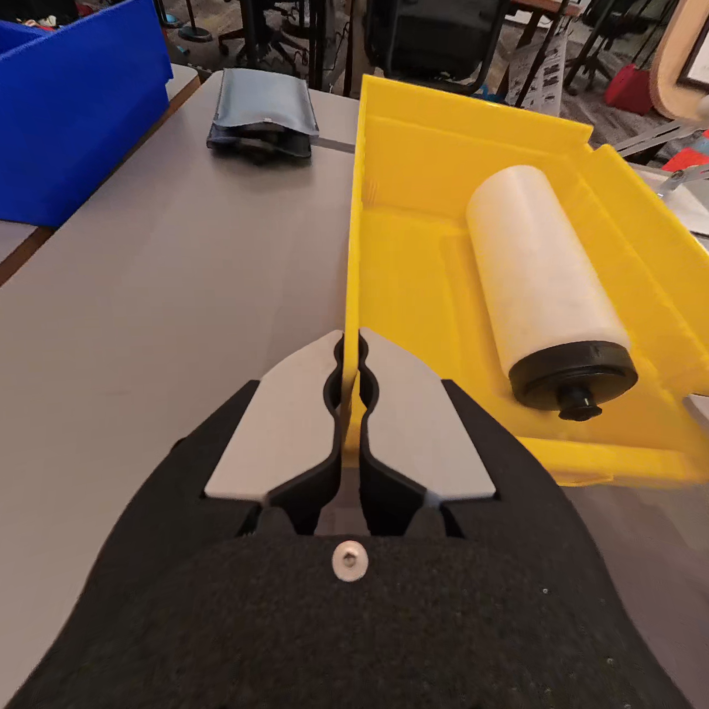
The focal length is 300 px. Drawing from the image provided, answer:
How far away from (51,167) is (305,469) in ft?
1.101

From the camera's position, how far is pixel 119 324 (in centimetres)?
20.5

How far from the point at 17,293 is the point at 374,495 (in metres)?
0.282

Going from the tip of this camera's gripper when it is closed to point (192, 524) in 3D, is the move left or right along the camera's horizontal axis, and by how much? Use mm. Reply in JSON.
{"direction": "left", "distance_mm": 30}

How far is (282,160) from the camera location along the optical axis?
1.141ft

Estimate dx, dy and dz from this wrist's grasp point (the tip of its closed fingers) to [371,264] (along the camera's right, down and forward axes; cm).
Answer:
(1.7, -7.3, 13.1)

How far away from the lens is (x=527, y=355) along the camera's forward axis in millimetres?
190

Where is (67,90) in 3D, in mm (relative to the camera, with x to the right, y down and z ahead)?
(-230, -211, 238)

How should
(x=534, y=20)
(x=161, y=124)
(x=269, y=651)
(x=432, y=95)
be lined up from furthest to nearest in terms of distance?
(x=534, y=20), (x=161, y=124), (x=432, y=95), (x=269, y=651)

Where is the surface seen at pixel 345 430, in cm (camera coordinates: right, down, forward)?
(-0.4, 3.2, 12.7)

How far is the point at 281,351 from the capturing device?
0.214 meters

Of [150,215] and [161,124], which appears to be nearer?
[150,215]

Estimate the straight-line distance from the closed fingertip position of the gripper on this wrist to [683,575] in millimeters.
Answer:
243

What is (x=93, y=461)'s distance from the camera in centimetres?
16.0

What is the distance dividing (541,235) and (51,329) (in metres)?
0.343

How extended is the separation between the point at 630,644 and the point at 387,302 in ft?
0.742

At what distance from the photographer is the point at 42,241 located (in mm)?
255

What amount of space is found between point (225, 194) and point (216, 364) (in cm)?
19.8

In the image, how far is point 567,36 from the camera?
5.210ft

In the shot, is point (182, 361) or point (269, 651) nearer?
point (269, 651)

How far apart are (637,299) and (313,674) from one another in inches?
10.73

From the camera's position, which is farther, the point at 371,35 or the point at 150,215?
the point at 371,35

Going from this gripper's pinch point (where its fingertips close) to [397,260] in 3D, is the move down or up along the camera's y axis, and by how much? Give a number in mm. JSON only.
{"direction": "up", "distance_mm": 79}

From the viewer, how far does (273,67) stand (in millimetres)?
2179

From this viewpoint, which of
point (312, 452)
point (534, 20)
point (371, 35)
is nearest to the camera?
point (312, 452)

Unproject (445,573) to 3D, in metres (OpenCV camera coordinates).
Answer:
(0.015, 0.035, 0.047)

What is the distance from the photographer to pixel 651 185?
1.527 ft
